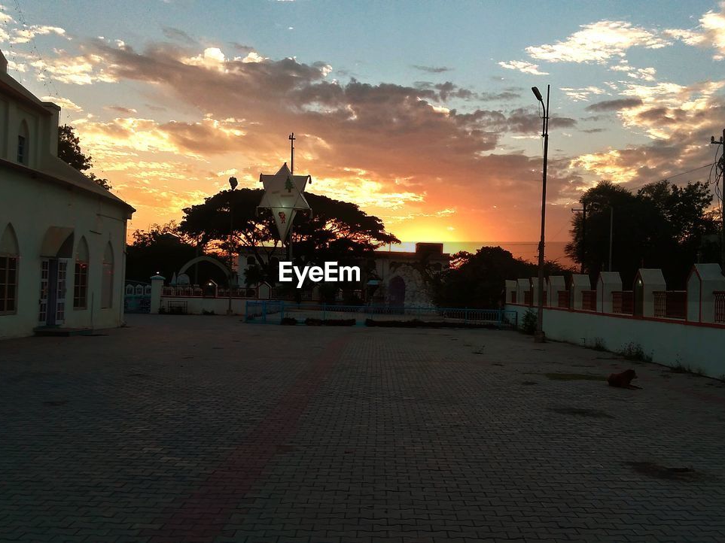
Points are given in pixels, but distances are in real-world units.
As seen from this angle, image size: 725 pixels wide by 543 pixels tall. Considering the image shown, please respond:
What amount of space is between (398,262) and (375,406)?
163ft

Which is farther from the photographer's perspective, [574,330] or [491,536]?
[574,330]

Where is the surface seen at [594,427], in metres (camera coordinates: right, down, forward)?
(3.09, 2.08, 8.63)

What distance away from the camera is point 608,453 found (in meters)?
7.15

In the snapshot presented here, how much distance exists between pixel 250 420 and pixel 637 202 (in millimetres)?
59683

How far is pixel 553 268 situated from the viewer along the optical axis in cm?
5250

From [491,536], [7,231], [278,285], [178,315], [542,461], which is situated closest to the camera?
[491,536]

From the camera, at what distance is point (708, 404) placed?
1082cm

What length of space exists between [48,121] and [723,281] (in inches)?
901

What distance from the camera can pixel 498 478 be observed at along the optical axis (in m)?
6.08

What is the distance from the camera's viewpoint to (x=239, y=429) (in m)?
8.27

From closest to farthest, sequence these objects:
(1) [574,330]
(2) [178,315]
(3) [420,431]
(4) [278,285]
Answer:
(3) [420,431] < (1) [574,330] < (2) [178,315] < (4) [278,285]

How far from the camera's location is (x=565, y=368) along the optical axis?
15935 millimetres

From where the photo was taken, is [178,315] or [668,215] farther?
[668,215]

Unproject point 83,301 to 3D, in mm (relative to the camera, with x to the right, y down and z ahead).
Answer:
(-10570, 1129, 25850)

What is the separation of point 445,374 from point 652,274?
8017 millimetres

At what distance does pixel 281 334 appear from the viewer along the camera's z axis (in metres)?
27.3

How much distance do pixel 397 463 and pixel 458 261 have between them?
4003cm

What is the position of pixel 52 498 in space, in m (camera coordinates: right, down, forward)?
(-2.44, 1.79, 5.39)

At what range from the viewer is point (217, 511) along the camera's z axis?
5.12 metres

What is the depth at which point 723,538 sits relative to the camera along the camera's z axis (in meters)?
4.54

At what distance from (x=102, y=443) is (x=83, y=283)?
19.9m

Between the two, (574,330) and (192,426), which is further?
(574,330)
